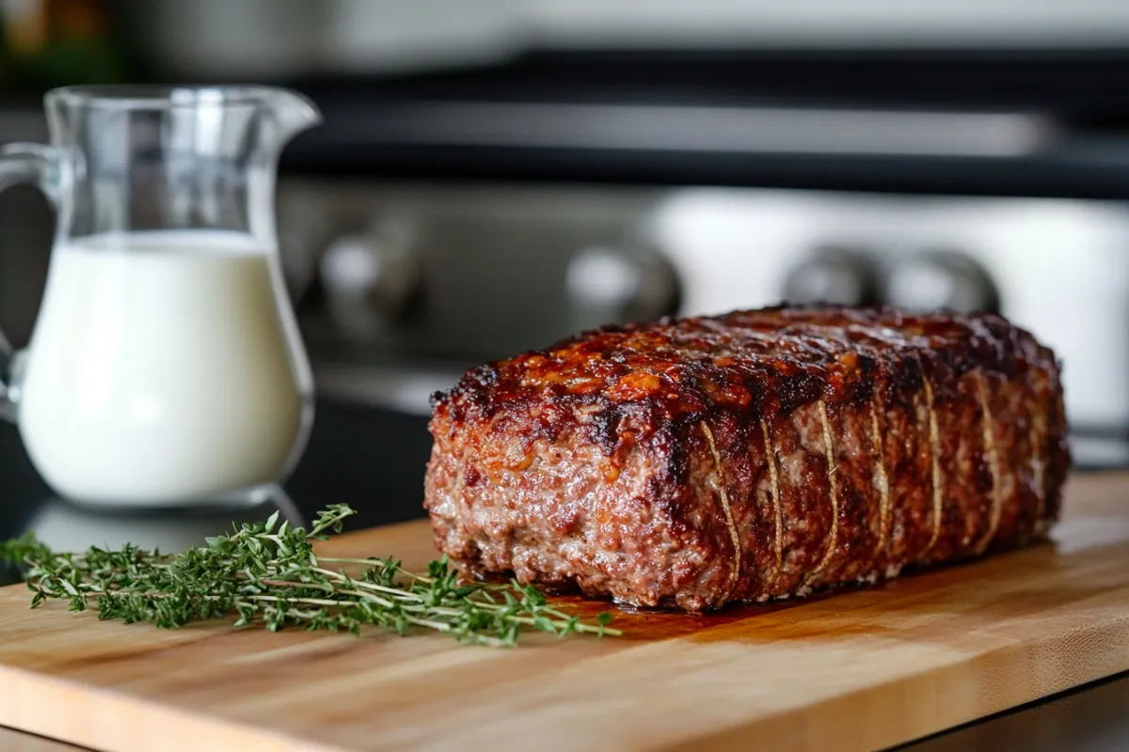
the milk in pitcher camera depth - 87.9 cm.
the browned meatloaf crust camera depth - 76.9 cm.
the surface at x=205, y=190 camera depth - 89.6 cm.
the surface at x=179, y=337 camera depth - 88.1 cm.
